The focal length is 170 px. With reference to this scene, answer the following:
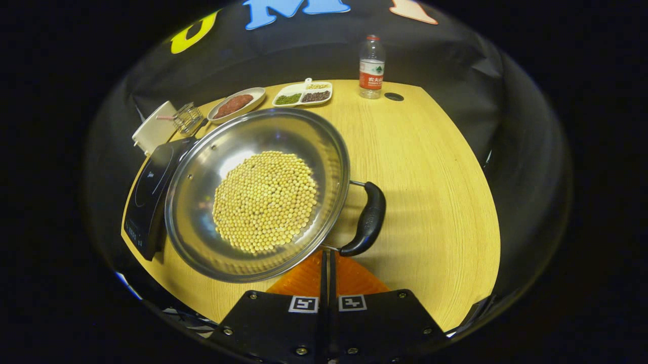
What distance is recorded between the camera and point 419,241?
0.545ft

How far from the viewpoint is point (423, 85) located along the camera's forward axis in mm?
390

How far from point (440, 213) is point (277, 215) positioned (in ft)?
0.73

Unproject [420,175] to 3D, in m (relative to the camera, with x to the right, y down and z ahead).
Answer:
(0.149, -0.018, 0.221)

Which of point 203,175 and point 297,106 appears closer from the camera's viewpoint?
point 203,175

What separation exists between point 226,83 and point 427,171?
0.79 meters

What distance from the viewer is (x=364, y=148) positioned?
10.36 inches

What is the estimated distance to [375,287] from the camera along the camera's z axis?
80mm

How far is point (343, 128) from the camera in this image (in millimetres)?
299

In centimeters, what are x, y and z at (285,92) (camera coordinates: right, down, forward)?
(-12.1, -32.3, 40.6)

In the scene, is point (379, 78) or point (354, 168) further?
point (379, 78)

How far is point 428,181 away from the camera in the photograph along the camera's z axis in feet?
0.70

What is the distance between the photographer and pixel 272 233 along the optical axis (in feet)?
0.61

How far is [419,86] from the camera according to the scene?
1.316 feet

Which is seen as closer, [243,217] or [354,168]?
[243,217]

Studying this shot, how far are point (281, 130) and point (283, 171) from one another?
0.263 feet

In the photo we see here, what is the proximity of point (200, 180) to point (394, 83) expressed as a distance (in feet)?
2.08

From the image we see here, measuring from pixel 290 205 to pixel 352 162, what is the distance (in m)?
0.12

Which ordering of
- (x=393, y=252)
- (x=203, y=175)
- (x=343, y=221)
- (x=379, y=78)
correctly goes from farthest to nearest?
1. (x=379, y=78)
2. (x=203, y=175)
3. (x=343, y=221)
4. (x=393, y=252)

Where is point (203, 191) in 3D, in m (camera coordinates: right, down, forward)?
(-0.212, 0.011, 0.225)

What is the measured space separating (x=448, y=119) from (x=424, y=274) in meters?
0.41

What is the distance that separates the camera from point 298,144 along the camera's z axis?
9.31 inches

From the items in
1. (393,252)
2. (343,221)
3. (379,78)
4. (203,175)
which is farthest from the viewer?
(379,78)
